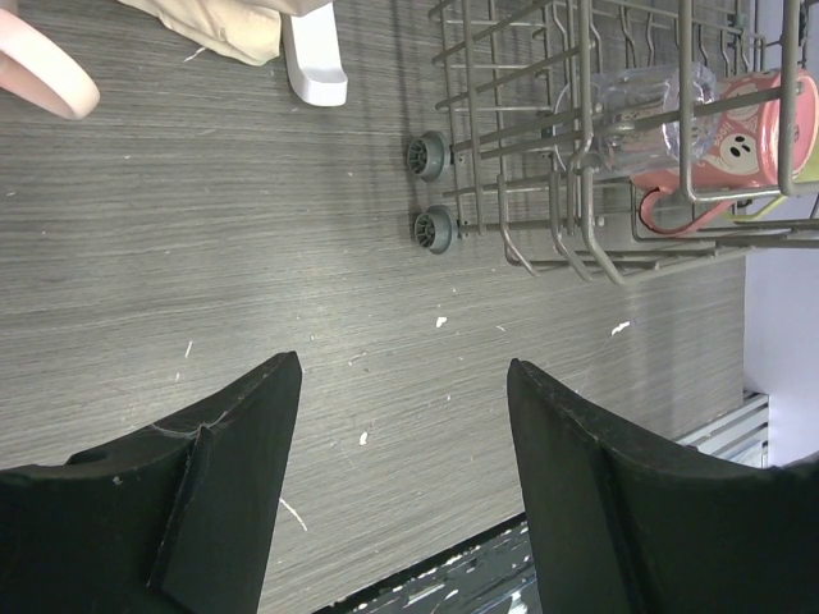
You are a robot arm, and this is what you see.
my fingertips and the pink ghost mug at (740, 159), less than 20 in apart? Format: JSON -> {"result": true}
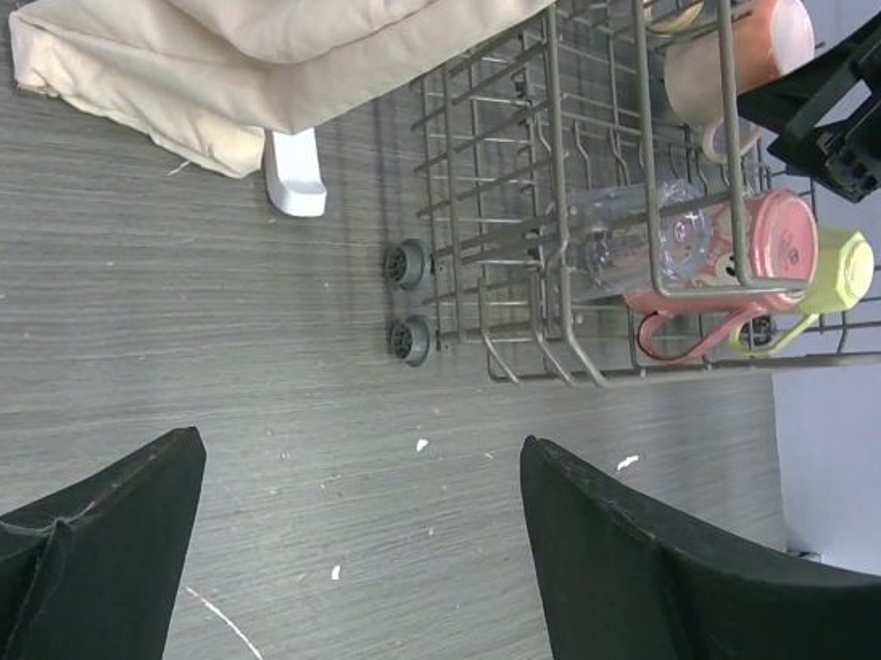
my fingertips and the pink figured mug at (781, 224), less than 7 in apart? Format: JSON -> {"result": false}
